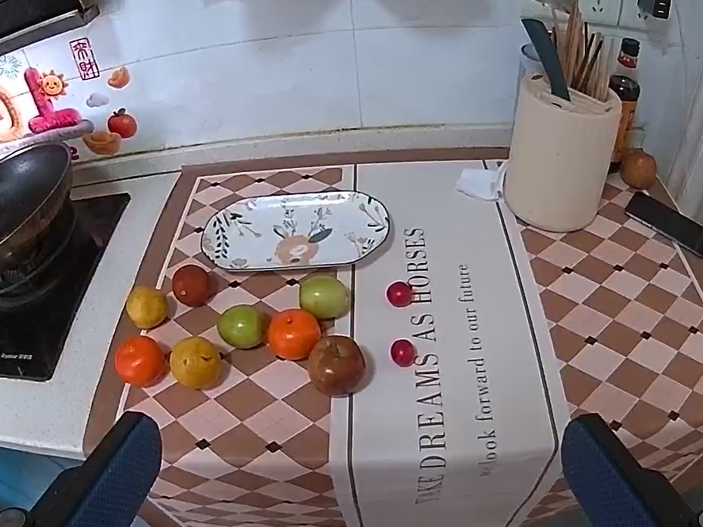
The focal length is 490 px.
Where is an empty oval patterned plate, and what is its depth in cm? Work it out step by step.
Position in the image: (296, 229)
Edges: (201, 234), (391, 223)
Size in the image = sqrt((391 - 201)^2 + (234 - 223)^2) = 190 px
Real size: about 28.7 cm
Depth = focal length * real size / size in the image = 490 * 28.7 / 190 = 74.0 cm
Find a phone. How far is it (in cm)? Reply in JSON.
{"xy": [666, 223], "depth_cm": 69.3}
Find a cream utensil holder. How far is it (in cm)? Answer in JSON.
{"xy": [562, 162], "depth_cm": 61.8}
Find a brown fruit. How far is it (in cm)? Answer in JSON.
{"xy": [639, 169], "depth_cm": 73.9}
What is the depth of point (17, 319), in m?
0.65
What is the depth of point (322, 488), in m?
0.53
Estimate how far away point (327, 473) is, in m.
0.51
